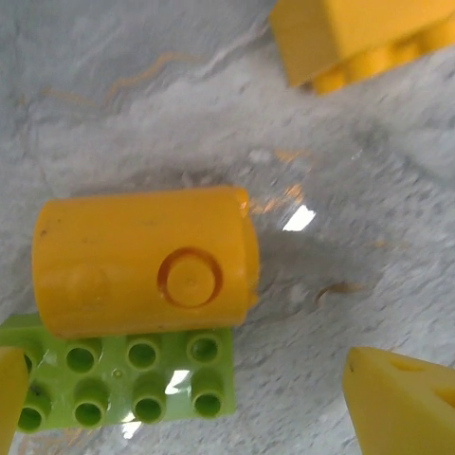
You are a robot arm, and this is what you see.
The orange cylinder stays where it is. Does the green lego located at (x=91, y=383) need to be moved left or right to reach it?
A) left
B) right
B)
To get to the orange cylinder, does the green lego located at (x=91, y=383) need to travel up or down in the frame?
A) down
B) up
B)
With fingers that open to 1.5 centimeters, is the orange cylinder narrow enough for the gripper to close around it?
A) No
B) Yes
A)
